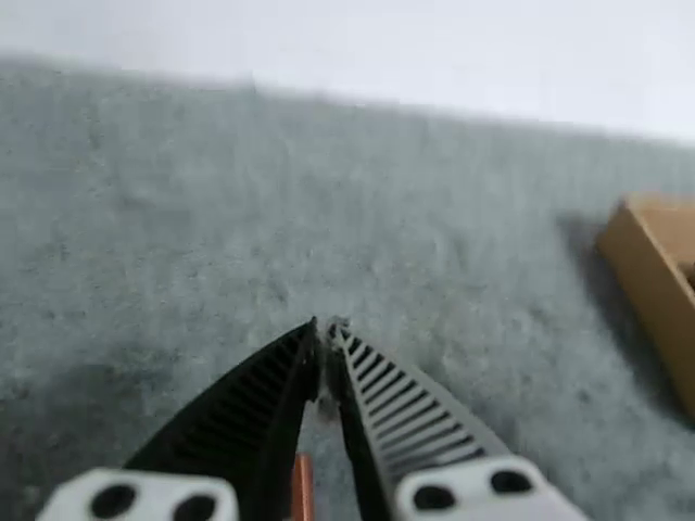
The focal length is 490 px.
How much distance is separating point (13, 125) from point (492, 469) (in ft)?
1.18

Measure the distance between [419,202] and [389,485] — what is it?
0.824ft

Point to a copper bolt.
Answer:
(301, 488)

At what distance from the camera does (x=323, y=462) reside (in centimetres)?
20.0

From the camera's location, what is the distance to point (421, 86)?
0.43 metres

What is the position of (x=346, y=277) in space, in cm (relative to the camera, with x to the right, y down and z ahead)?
(0.0, 0.7, 26.1)

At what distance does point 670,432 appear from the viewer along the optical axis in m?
0.23

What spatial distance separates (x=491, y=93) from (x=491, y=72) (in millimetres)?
20

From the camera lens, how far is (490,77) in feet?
1.42

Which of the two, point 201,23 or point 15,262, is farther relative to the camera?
point 201,23

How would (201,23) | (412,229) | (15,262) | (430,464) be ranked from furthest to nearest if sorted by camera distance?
1. (201,23)
2. (412,229)
3. (15,262)
4. (430,464)

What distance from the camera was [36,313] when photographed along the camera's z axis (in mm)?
222

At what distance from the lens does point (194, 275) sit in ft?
0.82

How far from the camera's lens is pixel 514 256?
11.41 inches

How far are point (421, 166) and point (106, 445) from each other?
251mm

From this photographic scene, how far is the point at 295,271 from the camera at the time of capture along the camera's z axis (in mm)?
259

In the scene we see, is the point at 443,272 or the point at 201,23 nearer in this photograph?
the point at 443,272

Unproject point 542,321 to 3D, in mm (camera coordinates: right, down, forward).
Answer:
(104, 31, 260)
